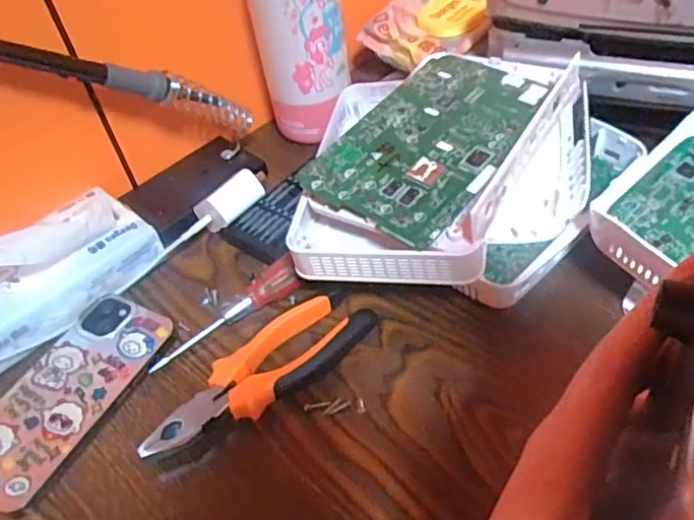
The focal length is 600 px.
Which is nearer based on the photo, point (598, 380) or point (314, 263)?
point (598, 380)

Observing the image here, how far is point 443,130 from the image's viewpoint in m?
0.40

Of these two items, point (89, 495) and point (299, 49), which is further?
point (299, 49)

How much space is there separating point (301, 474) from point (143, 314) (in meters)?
0.16

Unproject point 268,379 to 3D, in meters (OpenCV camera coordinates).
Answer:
(-0.046, 0.070, 0.350)

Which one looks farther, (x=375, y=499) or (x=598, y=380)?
(x=375, y=499)

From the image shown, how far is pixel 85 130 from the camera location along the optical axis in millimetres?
454

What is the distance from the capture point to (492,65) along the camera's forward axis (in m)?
0.43

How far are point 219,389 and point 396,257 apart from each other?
13.2 centimetres

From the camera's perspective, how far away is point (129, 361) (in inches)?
15.10

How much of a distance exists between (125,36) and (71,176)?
11.4 cm

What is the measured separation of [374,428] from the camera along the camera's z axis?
343 millimetres

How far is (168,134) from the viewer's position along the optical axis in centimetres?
49.5

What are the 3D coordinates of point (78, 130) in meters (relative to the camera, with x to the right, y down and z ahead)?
(-0.204, -0.099, 0.451)

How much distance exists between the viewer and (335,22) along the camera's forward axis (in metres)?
0.47

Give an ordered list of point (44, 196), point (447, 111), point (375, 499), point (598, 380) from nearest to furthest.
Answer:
point (598, 380) → point (375, 499) → point (447, 111) → point (44, 196)

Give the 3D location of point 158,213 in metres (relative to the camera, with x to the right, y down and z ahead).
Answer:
(-0.152, -0.037, 0.477)

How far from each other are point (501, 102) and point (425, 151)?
6.7cm

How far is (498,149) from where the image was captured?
1.240ft

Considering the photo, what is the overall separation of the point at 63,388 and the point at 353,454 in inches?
7.43

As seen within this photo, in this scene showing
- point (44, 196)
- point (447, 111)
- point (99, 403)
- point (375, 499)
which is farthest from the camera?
point (44, 196)

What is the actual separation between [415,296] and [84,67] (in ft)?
0.88

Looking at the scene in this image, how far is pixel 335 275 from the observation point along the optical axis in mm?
372
